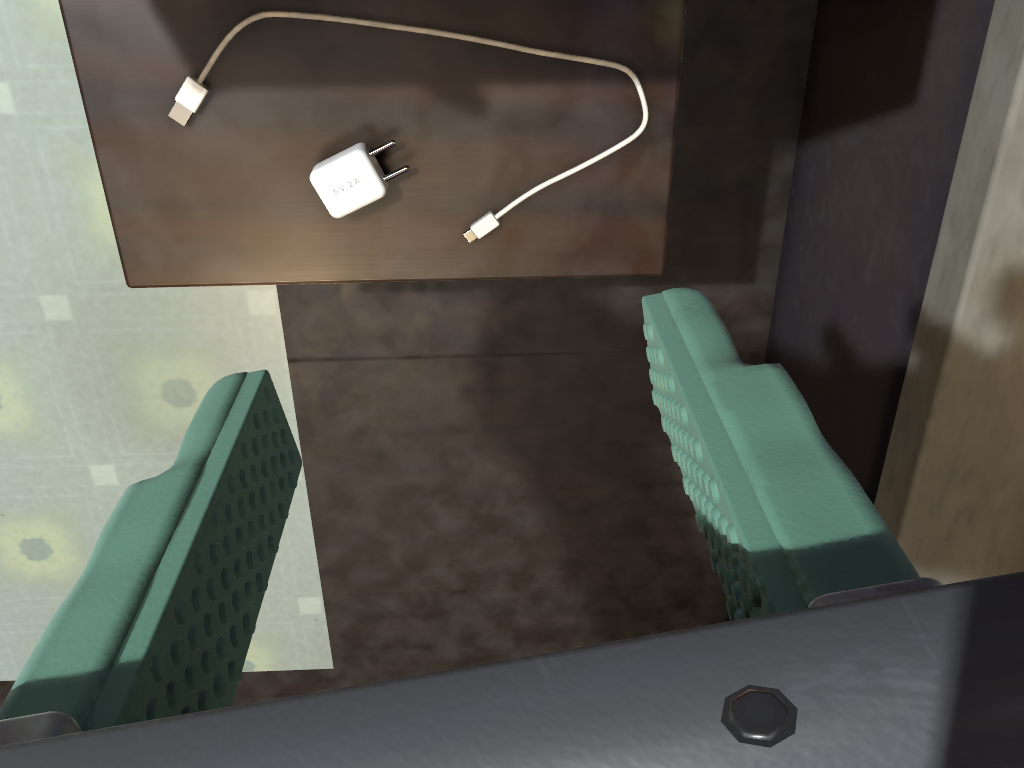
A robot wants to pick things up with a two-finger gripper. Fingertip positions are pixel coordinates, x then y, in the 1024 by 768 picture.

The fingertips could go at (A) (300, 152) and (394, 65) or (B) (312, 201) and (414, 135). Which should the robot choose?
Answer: B

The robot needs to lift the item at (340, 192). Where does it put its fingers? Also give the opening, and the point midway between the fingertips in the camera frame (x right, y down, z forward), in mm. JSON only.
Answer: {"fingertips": [[340, 132], [384, 206]], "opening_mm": 57, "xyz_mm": [-101, -145, 604]}

